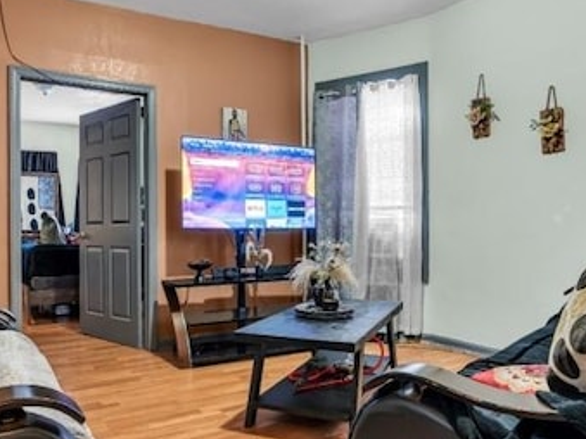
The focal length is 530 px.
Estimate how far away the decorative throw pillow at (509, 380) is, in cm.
168.1
